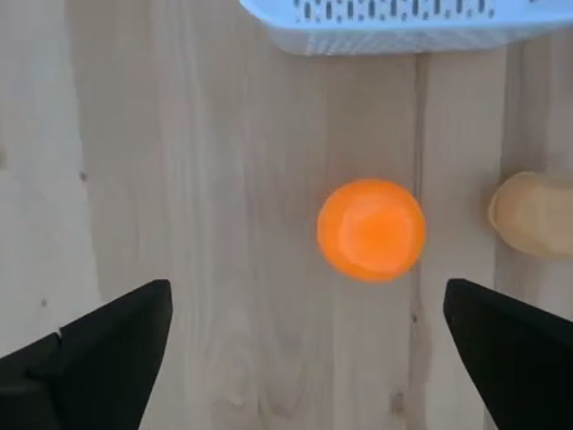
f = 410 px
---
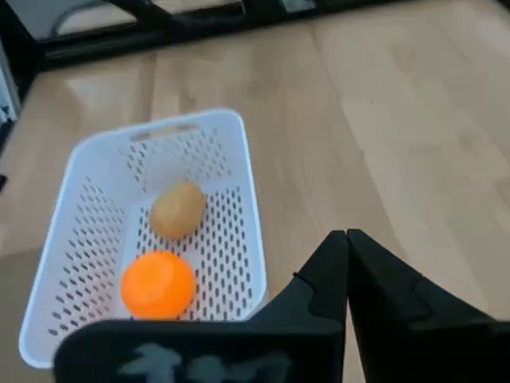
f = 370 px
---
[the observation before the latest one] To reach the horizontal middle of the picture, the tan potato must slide left.
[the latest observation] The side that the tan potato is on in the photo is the left.
